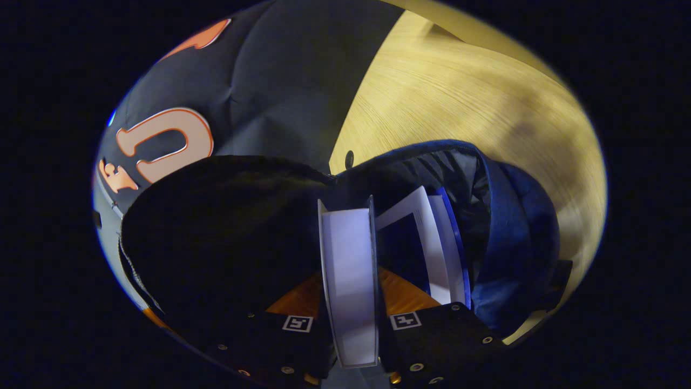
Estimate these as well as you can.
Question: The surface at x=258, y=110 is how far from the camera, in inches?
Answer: About 13.6 inches

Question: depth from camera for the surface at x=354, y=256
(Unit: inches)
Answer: About 4.3 inches

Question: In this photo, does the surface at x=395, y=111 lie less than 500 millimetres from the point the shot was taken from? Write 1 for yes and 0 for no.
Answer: 1

